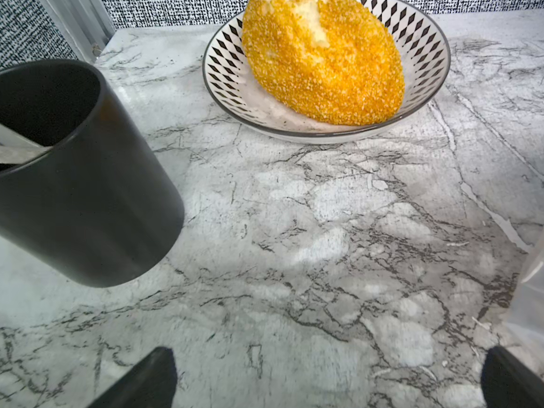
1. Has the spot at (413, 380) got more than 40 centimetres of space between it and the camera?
Nope
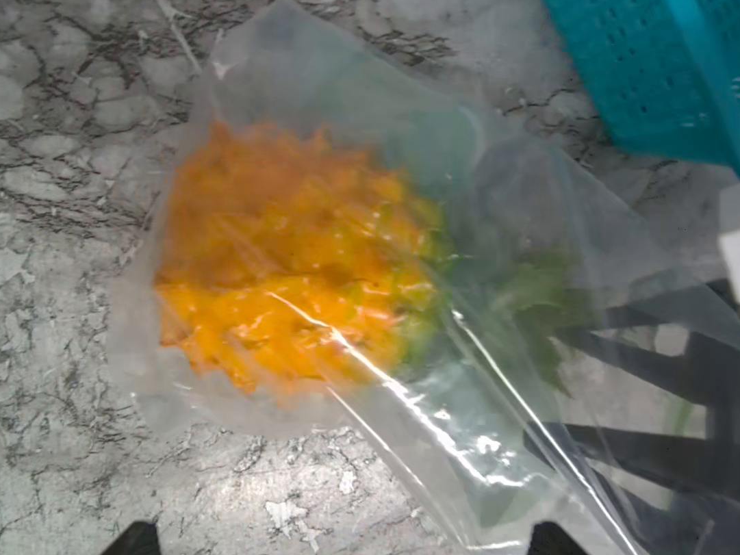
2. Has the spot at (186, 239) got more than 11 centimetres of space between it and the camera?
Yep
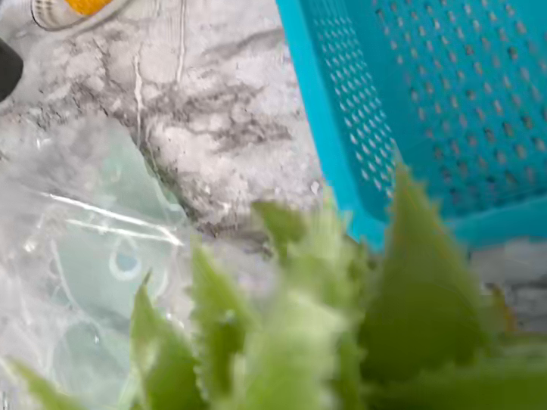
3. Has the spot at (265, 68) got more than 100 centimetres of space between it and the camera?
Nope
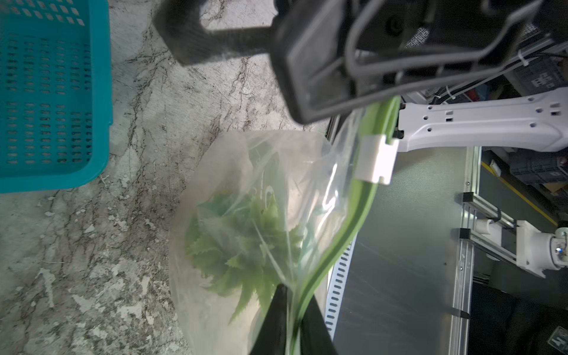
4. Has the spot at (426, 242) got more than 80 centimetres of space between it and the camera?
Nope
